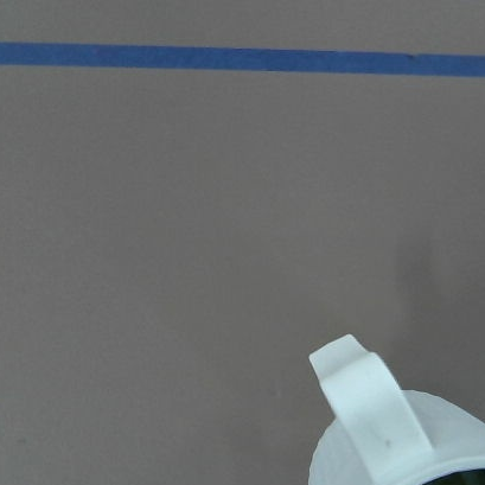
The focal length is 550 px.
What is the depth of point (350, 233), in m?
0.266
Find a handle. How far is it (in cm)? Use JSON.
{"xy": [364, 396], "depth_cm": 16.7}
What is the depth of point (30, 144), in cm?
25.4
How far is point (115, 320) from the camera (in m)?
0.264
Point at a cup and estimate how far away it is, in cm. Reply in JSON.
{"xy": [393, 439], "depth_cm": 16.5}
